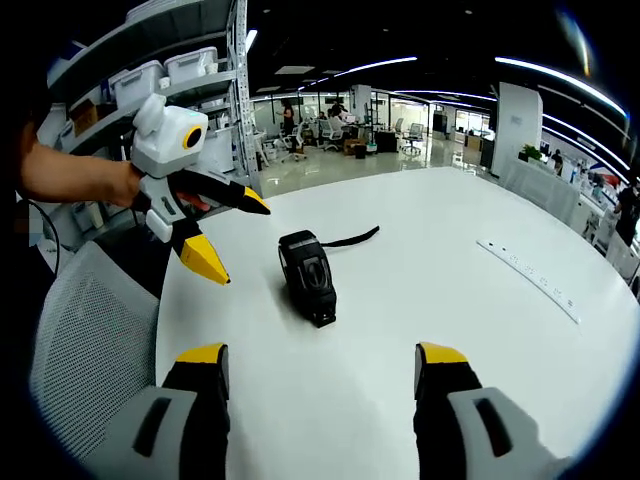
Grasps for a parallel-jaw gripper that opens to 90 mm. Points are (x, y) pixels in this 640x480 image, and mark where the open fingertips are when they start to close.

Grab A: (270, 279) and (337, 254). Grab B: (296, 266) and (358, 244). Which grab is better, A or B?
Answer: A

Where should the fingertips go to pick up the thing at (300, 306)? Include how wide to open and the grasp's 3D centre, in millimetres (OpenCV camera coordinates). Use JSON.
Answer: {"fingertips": [[281, 279], [331, 260]], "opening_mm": 62, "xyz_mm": [-18, 26, 236]}

